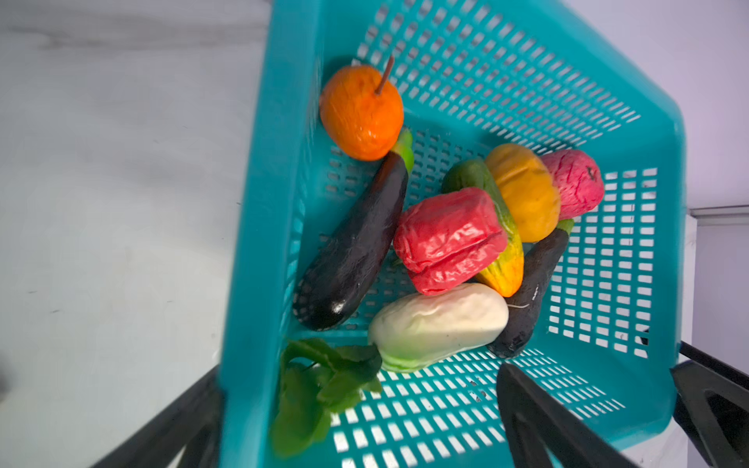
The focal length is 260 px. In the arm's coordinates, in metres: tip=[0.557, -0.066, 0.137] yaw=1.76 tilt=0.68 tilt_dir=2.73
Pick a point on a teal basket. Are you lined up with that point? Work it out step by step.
Teal basket: pixel (505, 72)
Spot straight below the gripper: (311, 326)
Offset right in the image ≈ 0.128 m
Offset up in the image ≈ 0.164 m
Image right, in the arm's axes = (cos(yaw), sin(yaw)) = (cos(1.76), sin(1.76)) = (-0.188, 0.982)
Image up, in the arm's axes = (-sin(yaw), cos(yaw)) = (-0.982, -0.188)
Move = offset right × image right + offset up × image up = 0.128 × (-0.188, 0.982) + 0.164 × (-0.982, -0.188) = (-0.185, 0.095) m
Goal = tip + move = (0.557, -0.066) + (-0.185, 0.095) = (0.372, 0.029) m
Length of the move = √((-0.185)² + 0.095²) = 0.208 m
Lined up (within 0.02 m)? 0.208 ≥ 0.02, so no
